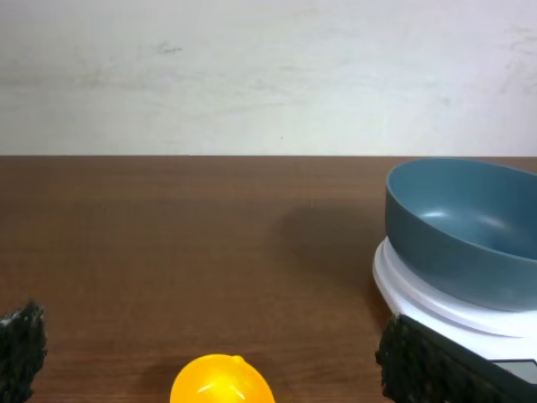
1. Assuming the fingertips can cover 700 mm in a straight line, is the scale near (525, 340) close enough for them to reach? Reply YES or NO.
YES
2. Would moving right or moving left take the gripper away from the bowl near (480, 216)?
left
3. In the photo, compared with the yellow scoop near (219, 380), is the bowl near (480, 216) down or up?
up
4. Moving forward 100 mm, would the gripper's fingertips stop short of the bowl near (480, 216)? Reply YES or NO.
YES
